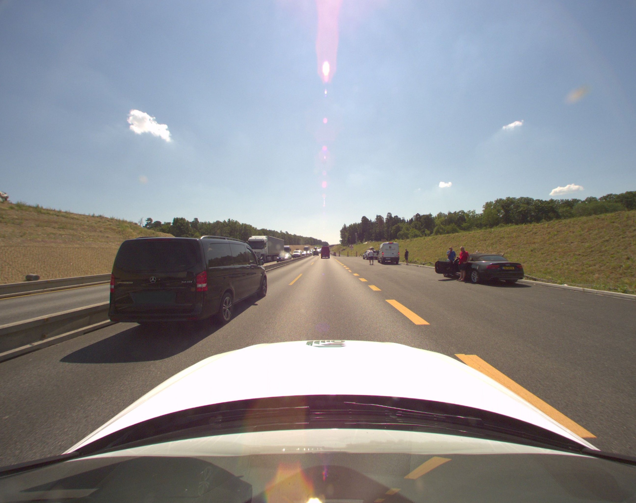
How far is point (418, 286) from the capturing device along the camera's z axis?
1023 cm

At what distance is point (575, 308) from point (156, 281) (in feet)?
30.8

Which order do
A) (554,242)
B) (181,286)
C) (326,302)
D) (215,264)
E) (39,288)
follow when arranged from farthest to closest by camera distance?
(554,242) > (39,288) > (326,302) > (215,264) > (181,286)

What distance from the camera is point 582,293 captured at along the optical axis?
26.9 ft

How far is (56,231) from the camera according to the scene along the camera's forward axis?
1725 inches

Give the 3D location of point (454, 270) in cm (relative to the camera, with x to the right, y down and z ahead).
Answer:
(734, 112, 1326)

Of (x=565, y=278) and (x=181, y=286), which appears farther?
(x=565, y=278)

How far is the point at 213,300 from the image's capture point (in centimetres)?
463

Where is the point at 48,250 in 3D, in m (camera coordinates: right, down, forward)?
(-38.66, 0.00, 33.61)

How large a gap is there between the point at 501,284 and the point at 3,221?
6378 centimetres

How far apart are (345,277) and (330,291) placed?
5057 millimetres

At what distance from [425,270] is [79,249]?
50917 mm

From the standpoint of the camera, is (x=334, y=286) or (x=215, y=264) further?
(x=334, y=286)

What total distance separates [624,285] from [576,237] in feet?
20.3

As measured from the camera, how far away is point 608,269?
967 centimetres

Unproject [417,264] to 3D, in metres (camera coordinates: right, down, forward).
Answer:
(10.46, 1.51, 26.10)

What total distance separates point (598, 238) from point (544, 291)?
6.49 meters

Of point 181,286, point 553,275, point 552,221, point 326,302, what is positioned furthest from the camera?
point 552,221

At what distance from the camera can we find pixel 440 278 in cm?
1321

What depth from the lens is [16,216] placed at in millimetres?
40720

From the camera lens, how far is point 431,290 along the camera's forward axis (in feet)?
30.0

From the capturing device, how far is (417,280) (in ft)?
40.6

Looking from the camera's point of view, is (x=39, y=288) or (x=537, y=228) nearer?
(x=39, y=288)
